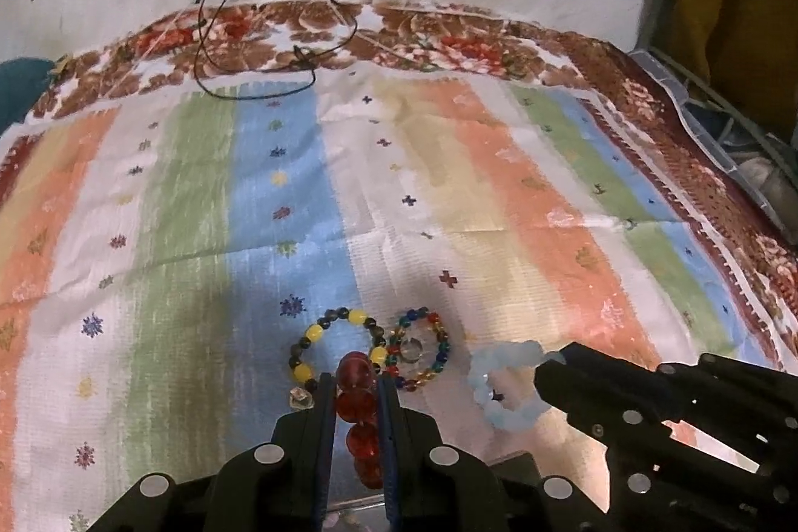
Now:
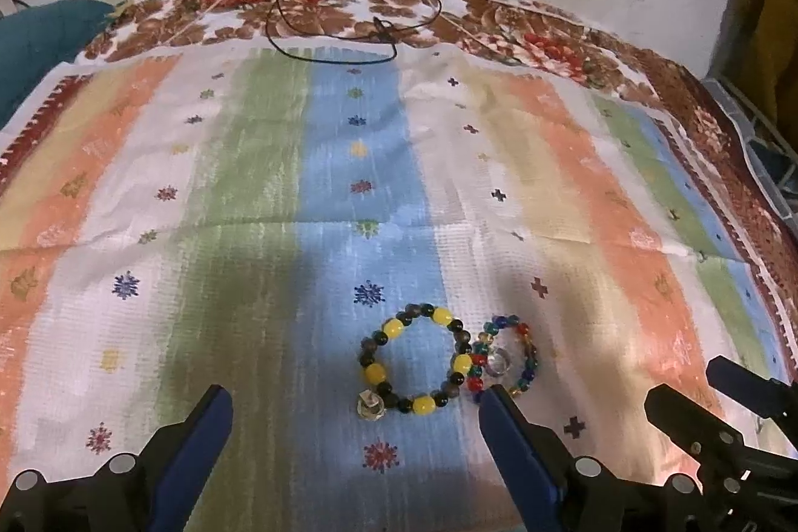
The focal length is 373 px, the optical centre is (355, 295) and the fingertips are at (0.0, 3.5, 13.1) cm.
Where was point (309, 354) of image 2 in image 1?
[247, 363]
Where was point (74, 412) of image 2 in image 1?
[61, 437]
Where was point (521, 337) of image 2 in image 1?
[432, 326]
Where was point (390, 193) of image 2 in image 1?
[307, 214]
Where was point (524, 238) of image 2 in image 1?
[433, 236]
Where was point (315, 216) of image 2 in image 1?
[242, 245]
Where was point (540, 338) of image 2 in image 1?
[451, 324]
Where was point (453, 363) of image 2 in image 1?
[370, 355]
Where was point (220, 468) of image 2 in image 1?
[182, 467]
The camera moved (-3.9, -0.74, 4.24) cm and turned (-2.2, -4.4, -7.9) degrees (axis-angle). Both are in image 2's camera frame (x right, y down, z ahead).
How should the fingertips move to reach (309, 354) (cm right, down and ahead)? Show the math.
In image 1: (247, 363)
Lens distortion: too large to triangulate
Estimated depth ≈ 24.3 cm
Right of the camera = (x − centre x) × depth / focal length = (309 − 355) × 24.3 / 373 = -3.0 cm
Down from the camera = (y − centre y) × depth / focal length = (354 − 295) × 24.3 / 373 = 3.8 cm
From the fingertips = (right, down, depth) − fingertips = (-3.0, 3.8, 24.3) − (0.0, 3.5, 13.1) = (-3.0, 0.3, 11.2) cm
Is that point where the fingertips would close? no
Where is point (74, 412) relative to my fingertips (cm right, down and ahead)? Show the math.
In image 1: (61, 437)
Lens distortion: too large to triangulate
Estimated depth ≈ 19.4 cm
Right of the camera ≈ -19.3 cm
Down from the camera ≈ 8.1 cm
From the fingertips = (right, down, depth) − fingertips = (-19.3, 8.1, 19.4) − (0.0, 3.5, 13.1) = (-19.3, 4.6, 6.3) cm
Is that point where the fingertips would close? no
